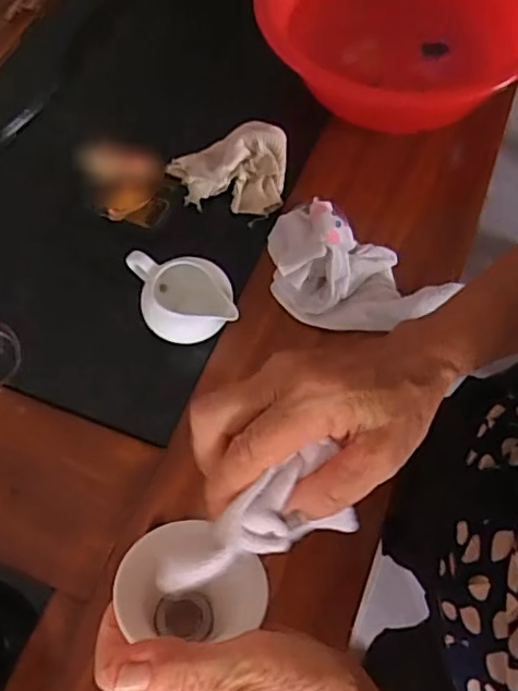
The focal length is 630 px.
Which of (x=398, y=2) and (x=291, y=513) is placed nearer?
(x=291, y=513)

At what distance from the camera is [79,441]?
1.771 ft

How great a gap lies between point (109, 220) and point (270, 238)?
0.164 m

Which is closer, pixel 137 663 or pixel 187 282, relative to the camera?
pixel 137 663

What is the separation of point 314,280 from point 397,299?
0.077 metres

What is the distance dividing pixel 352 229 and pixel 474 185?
0.148 meters

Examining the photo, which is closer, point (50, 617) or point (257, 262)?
point (50, 617)

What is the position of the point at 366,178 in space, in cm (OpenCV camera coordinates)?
(11.2, -17.3, 63.3)

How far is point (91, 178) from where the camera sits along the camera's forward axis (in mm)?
631

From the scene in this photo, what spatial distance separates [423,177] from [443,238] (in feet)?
0.266

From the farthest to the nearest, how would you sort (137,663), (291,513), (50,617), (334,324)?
(334,324) → (50,617) → (291,513) → (137,663)

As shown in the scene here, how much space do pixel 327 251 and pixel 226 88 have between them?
0.315m

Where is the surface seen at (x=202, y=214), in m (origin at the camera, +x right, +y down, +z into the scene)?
(-0.057, -0.136, 0.645)

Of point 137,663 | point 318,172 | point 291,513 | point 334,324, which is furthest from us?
point 318,172

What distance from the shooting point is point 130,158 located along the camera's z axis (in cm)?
63.4

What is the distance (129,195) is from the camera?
63.2 cm

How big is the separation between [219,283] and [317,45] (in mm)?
317

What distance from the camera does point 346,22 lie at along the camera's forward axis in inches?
26.38

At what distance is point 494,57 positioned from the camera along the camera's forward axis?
24.23 inches

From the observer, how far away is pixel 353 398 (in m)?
0.268

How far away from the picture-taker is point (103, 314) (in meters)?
0.591

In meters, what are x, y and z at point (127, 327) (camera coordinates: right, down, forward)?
(-0.119, -0.018, 0.582)

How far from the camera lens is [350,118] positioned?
648mm
